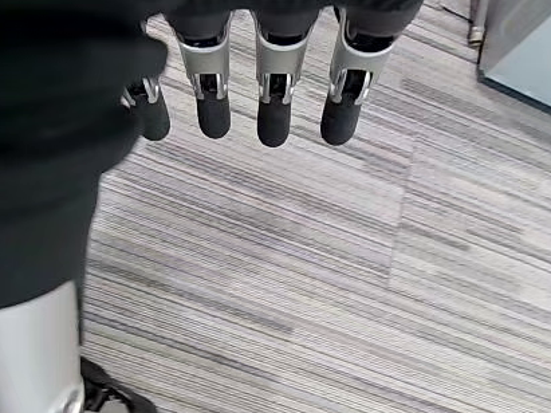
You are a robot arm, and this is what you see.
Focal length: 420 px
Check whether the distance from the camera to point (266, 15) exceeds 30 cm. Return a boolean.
False
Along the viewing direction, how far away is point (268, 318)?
59.4 cm from the camera.
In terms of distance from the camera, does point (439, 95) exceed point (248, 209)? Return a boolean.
True
